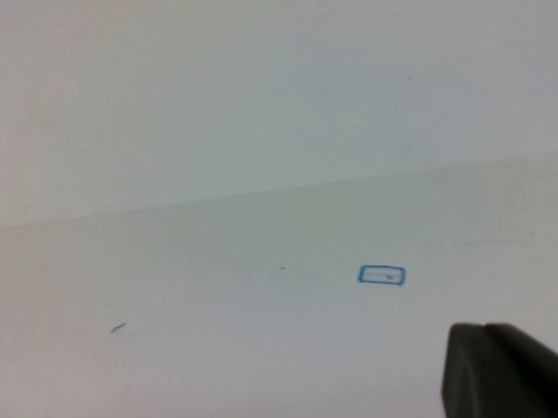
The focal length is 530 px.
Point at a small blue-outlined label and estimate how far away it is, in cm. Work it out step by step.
Pixel: (382, 274)
Opposite edges: (360, 273), (405, 276)
Apparent span = √((405 - 360)² + (276 - 273)²) = 45 px
Actual span ≈ 3.6 cm
Depth = focal length × actual span / apparent span = 530 × 3.6 / 45 = 42.4 cm
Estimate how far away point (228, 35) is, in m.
0.478
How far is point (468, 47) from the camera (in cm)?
49.2
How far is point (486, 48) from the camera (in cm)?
49.3
